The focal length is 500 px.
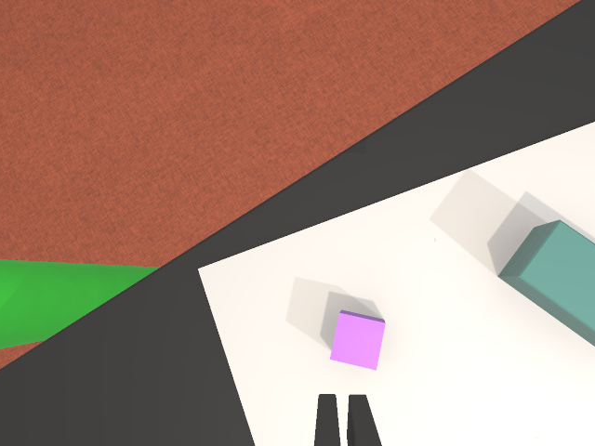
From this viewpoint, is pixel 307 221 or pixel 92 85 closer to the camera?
pixel 307 221

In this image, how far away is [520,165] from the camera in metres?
0.296

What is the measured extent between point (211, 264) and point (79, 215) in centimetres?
90.4

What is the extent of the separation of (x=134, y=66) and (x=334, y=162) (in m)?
0.959

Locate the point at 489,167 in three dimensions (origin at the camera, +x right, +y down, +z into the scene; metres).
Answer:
(0.115, -0.033, 0.298)

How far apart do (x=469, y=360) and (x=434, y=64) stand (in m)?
0.881

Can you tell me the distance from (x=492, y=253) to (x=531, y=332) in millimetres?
50

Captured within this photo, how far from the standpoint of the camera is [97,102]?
1.138 m

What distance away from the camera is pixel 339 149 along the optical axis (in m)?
1.053

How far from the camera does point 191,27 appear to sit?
1.127m

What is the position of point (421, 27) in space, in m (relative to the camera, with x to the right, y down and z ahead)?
(0.262, -0.413, 1.057)

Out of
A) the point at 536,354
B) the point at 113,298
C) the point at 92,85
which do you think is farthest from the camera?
the point at 92,85

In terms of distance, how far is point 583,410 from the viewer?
277 millimetres

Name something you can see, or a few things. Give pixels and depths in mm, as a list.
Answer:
- cube [358,339]: 273 mm

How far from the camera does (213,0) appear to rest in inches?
44.36

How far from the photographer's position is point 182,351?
1.027ft

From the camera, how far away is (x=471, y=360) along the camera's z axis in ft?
0.944

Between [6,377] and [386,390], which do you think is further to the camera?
[6,377]
